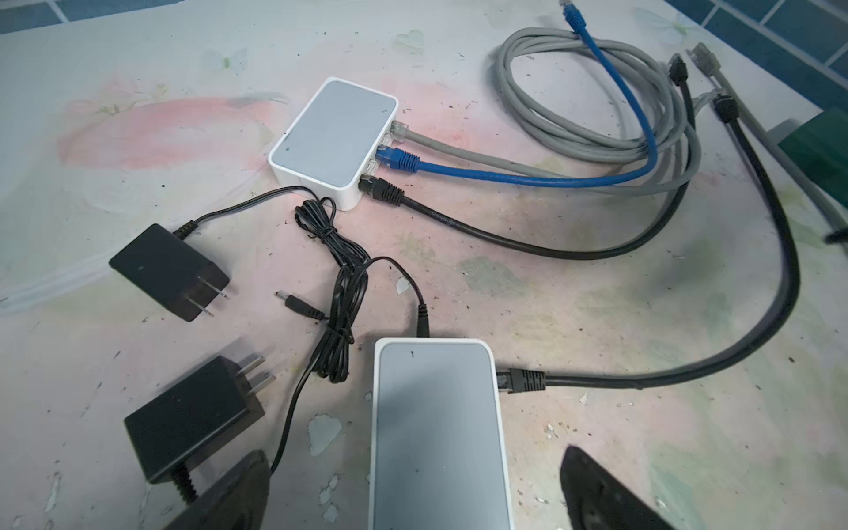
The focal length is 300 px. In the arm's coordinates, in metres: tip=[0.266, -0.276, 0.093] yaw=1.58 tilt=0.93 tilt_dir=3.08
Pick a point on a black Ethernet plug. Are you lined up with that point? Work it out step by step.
Black Ethernet plug: pixel (522, 381)
Spot straight below the gripper: (397, 457)
Offset right in the image ≈ 0.075 m
Offset up in the image ≈ 0.036 m
Image right, in the arm's axes = (cos(yaw), sin(yaw)) = (cos(1.58), sin(1.58)) = (-0.009, 1.000)
Image up, in the arm's axes = (-sin(yaw), cos(yaw)) = (-1.000, -0.009)
Move = offset right × image right + offset up × image up = 0.075 × (-0.009, 1.000) + 0.036 × (-1.000, -0.009) = (-0.037, 0.075) m
Goal = tip + move = (0.266, -0.276) + (-0.037, 0.075) = (0.229, -0.201) m
Length of the move = √((-0.037)² + 0.075²) = 0.084 m
Lined up (within 0.02 m)? 0.084 ≥ 0.02, so no
